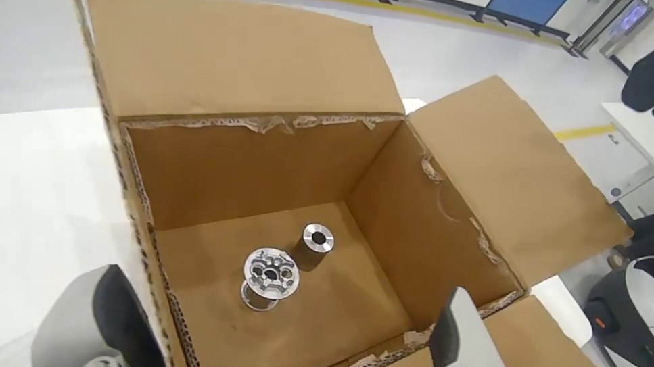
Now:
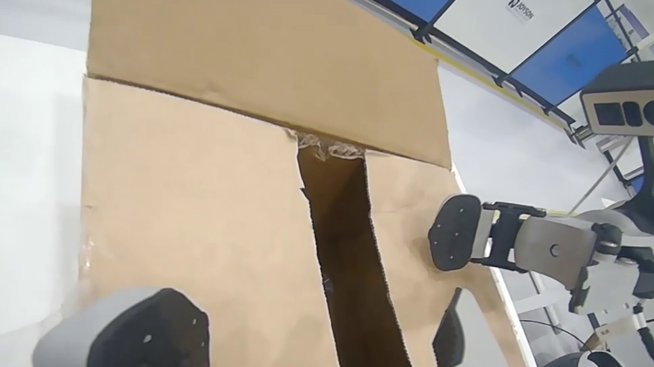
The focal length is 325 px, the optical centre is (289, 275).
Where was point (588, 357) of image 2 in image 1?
[635, 266]
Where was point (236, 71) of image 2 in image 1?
[209, 88]
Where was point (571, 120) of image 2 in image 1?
[565, 34]
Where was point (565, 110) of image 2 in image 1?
[556, 26]
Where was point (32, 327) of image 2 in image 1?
hidden
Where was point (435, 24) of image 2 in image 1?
out of view
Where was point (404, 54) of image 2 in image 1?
[339, 31]
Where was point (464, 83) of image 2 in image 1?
[443, 29]
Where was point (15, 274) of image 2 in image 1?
hidden
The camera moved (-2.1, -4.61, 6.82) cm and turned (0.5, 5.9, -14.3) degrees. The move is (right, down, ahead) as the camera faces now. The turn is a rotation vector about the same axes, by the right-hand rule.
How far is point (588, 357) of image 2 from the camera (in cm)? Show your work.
In image 1: (635, 266)
Lens distortion: too large to triangulate
Depth ≈ 145.7 cm
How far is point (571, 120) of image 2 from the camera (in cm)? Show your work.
In image 1: (565, 34)
Lens distortion: too large to triangulate
Depth ≈ 414.4 cm
